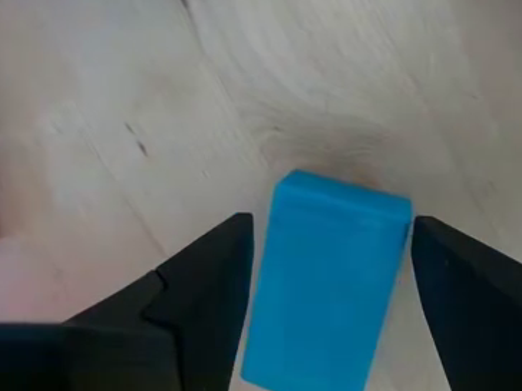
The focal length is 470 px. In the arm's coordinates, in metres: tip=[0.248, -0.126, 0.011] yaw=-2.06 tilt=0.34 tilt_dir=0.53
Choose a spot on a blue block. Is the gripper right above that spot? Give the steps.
Blue block: at (323, 285)
Going straight down, the gripper lands at: (331, 233)
Error right in the picture ≈ -0.002 m
Error up in the picture ≈ -0.013 m
Picture right, in the arm's axes = (cos(yaw), sin(yaw)) = (cos(-2.06), sin(-2.06)) = (-0.470, -0.883)
Picture up, in the arm's axes = (-sin(yaw), cos(yaw)) = (0.883, -0.470)
Move = error right × picture right + error up × picture up = -0.002 × (-0.470, -0.883) + (-0.013) × (0.883, -0.470) = (-0.011, 0.008) m
New position = tip + move = (0.248, -0.126) + (-0.011, 0.008) = (0.237, -0.118) m
Distance to move = √((-0.011)² + 0.008²) = 0.014 m
Lined up (within 0.02 m)? 0.014 < 0.02, so yes
